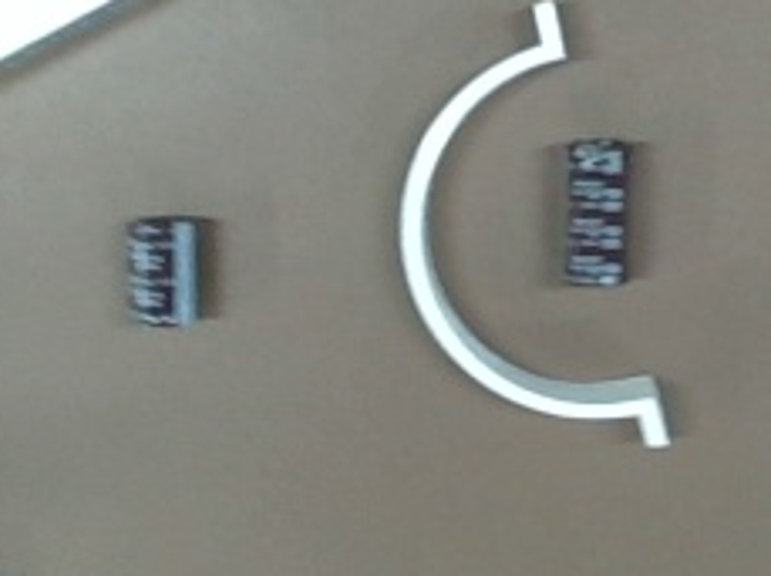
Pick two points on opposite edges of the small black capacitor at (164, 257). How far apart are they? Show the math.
Actual size: about 4.8 cm
Edge pixels: (164, 217), (164, 325)
Size in the image = 325 - 217 = 108 px
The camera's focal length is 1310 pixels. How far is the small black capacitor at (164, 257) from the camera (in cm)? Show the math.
Distance from the camera = focal length * actual size / size in the image = 1310 * 4.8 / 108 = 58.2 cm
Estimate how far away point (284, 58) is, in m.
0.59
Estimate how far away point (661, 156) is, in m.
0.58
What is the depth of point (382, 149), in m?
0.59
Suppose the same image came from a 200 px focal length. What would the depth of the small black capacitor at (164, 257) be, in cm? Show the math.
Distance from the camera = focal length * actual size / size in the image = 200 * 4.8 / 108 = 8.9 cm
